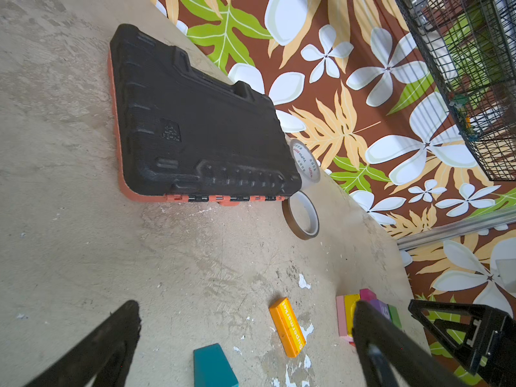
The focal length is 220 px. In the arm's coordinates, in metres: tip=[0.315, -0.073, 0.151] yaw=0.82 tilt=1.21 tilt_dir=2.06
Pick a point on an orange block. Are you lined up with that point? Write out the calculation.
Orange block: pixel (287, 327)
Spot straight below the gripper: (133, 338)
Offset right in the picture ≈ 0.175 m
Offset up in the picture ≈ 0.016 m
Picture right, in the arm's axes = (cos(yaw), sin(yaw)) = (cos(0.82), sin(0.82)) = (0.682, 0.731)
Picture up, in the arm's axes = (-sin(yaw), cos(yaw)) = (-0.731, 0.682)
Move = offset right × picture right + offset up × picture up = 0.175 × (0.682, 0.731) + 0.016 × (-0.731, 0.682) = (0.108, 0.139) m
Goal = tip + move = (0.315, -0.073) + (0.108, 0.139) = (0.423, 0.066) m
Length of the move = √(0.108² + 0.139²) = 0.176 m
Lined up (within 0.02 m)? 0.176 ≥ 0.02, so no
